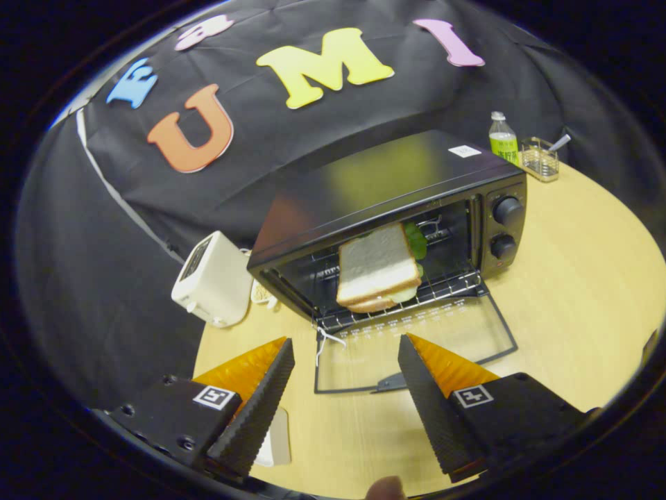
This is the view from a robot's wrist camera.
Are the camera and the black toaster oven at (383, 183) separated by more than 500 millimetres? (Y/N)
N.
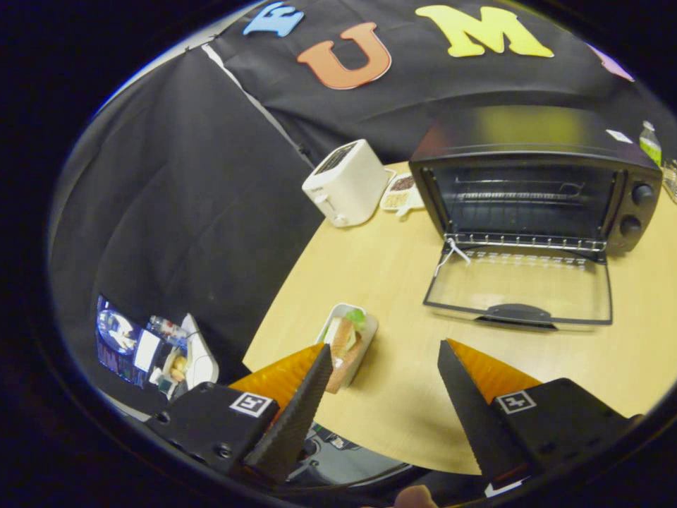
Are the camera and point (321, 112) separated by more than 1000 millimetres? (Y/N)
N.
